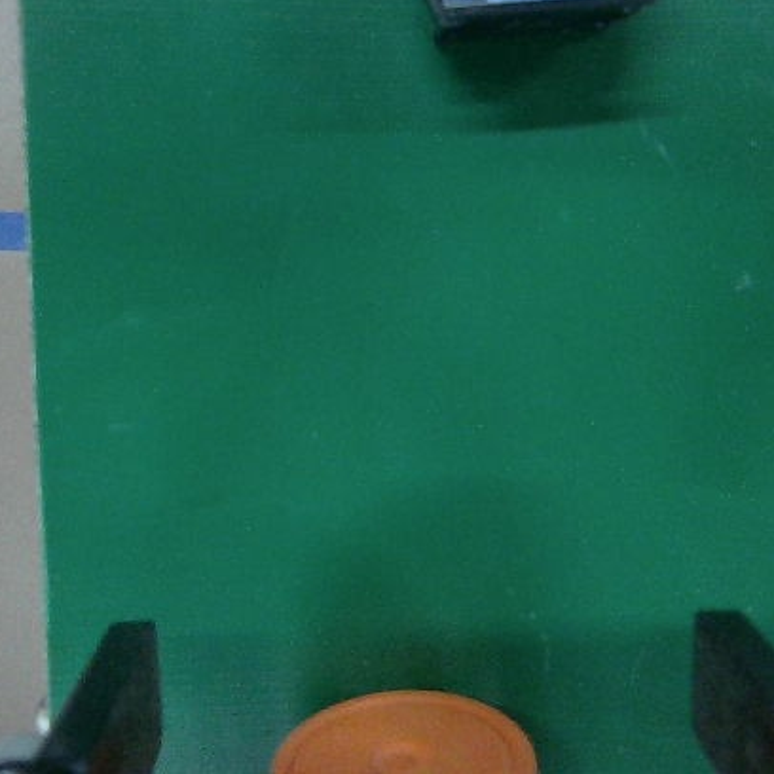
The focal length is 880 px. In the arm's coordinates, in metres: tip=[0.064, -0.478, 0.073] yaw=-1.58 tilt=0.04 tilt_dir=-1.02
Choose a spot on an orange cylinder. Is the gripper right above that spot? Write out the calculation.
Orange cylinder: pixel (397, 740)
Going straight down, the gripper lands at: (415, 617)
Error right in the picture ≈ -0.004 m
Error up in the picture ≈ -0.022 m
Picture right, in the arm's axes = (cos(yaw), sin(yaw)) = (cos(-1.58), sin(-1.58)) = (-0.009, -1.000)
Picture up, in the arm's axes = (-sin(yaw), cos(yaw)) = (1.000, -0.009)
Move = error right · picture right + error up · picture up = -0.004 · (-0.009, -1.000) + (-0.022) · (1.000, -0.009) = (-0.022, 0.004) m
Target = tip + move = (0.064, -0.478) + (-0.022, 0.004) = (0.042, -0.474) m
Distance to move = √((-0.022)² + 0.004²) = 0.022 m
Lined up (within 0.02 m)? 0.022 ≥ 0.02, so no
